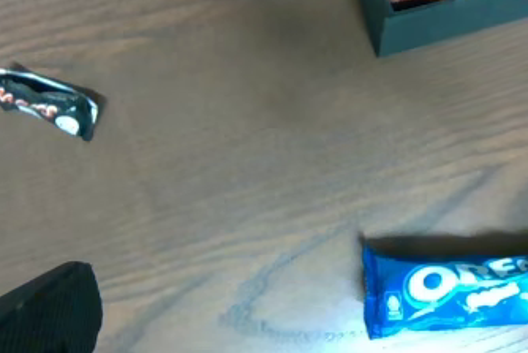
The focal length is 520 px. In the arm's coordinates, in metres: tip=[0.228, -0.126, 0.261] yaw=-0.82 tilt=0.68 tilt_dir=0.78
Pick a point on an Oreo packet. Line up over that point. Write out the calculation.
Oreo packet: pixel (468, 292)
Going straight down, the gripper lands at: (335, 243)
Error right in the picture ≈ 0.081 m
Error up in the picture ≈ -0.026 m
Picture right, in the arm's axes = (cos(yaw), sin(yaw)) = (cos(-0.82), sin(-0.82)) = (0.682, -0.731)
Picture up, in the arm's axes = (-sin(yaw), cos(yaw)) = (0.731, 0.682)
Move = error right * picture right + error up * picture up = 0.081 * (0.682, -0.731) + (-0.026) * (0.731, 0.682) = (0.036, -0.077) m
Target = tip + move = (0.228, -0.126) + (0.036, -0.077) = (0.264, -0.203) m
Distance to move = sqrt(0.036^2 + (-0.077)^2) = 0.085 m
Already lined up (within 0.02 m)? 0.085 >= 0.02, so no
